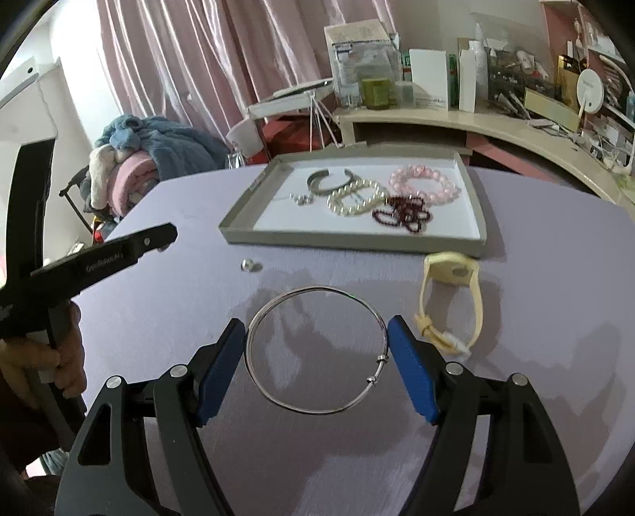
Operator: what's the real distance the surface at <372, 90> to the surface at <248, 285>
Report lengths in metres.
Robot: roughly 0.61 m
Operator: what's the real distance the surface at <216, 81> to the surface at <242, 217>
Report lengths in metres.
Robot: roughly 0.98 m
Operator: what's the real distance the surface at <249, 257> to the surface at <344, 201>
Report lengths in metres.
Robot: roughly 0.14 m
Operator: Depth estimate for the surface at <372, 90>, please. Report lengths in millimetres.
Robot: roughly 545 mm
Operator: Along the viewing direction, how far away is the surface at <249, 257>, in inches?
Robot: roughly 11 in
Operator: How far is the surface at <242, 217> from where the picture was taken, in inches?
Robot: roughly 13 in
